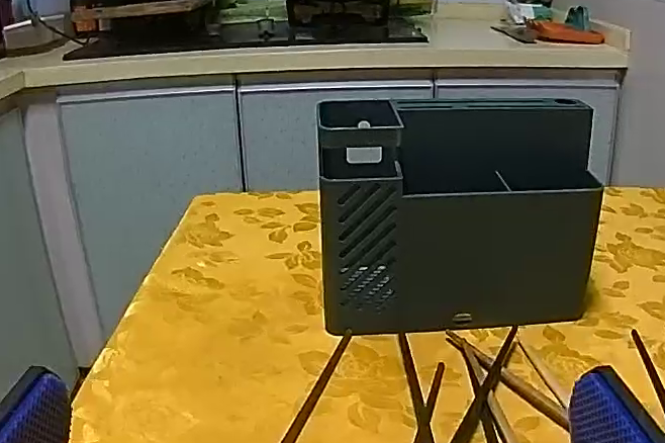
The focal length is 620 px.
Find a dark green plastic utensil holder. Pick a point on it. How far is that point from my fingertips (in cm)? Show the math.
Where the fingertips would meet: pixel (313, 366), depth ≈ 13.1 cm
Dark green plastic utensil holder: pixel (459, 213), depth ≈ 42.9 cm
Ahead = object depth - fingertip depth = 42.9 - 13.1 = 29.8 cm
Right of the fingertips ≈ 10.1 cm
Down from the fingertips ≈ -2.8 cm
Straight-line distance = sqrt(ahead^2 + right^2 + down^2) = sqrt(29.8^2 + 10.1^2 + (-2.8)^2) = 31.6 cm
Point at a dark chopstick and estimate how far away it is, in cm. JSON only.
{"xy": [291, 438], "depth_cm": 36.7}
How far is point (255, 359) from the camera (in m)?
0.446
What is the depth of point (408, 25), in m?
1.375
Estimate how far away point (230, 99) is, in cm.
114.5
